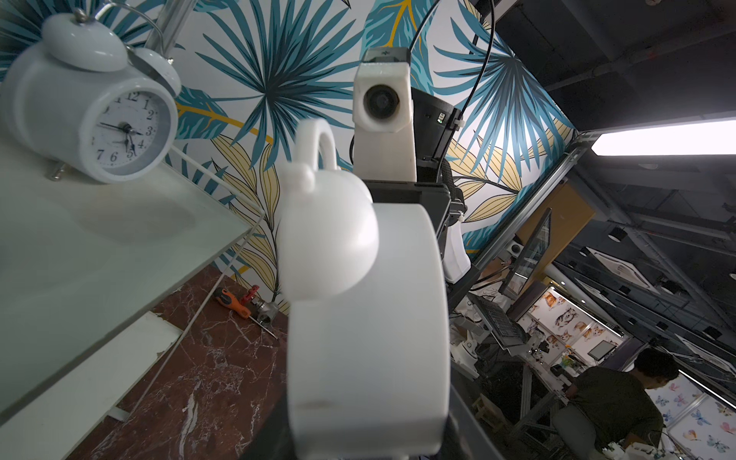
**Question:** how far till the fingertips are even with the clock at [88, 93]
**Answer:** Roughly 0.115 metres.

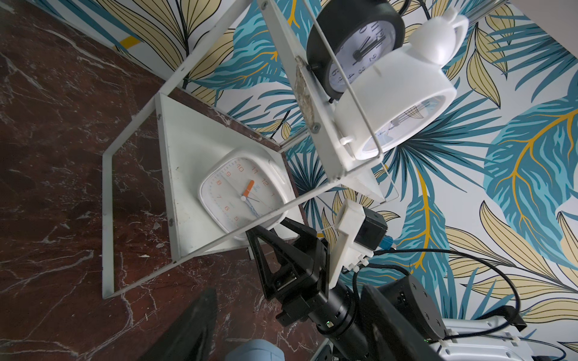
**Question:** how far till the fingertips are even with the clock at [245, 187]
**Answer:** Roughly 0.140 metres.

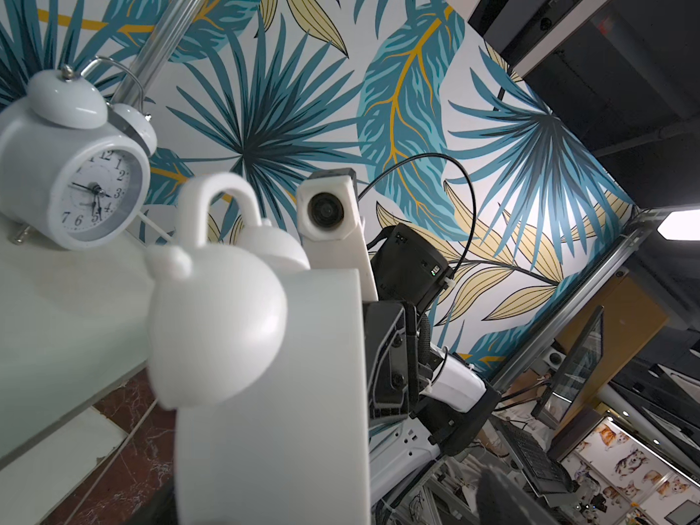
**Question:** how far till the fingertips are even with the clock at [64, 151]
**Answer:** Roughly 0.140 metres.

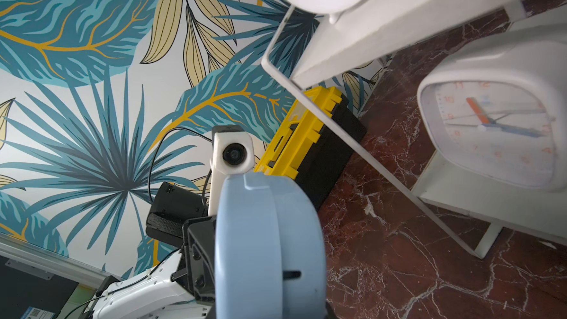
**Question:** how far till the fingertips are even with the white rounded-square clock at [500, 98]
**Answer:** Roughly 0.083 metres.

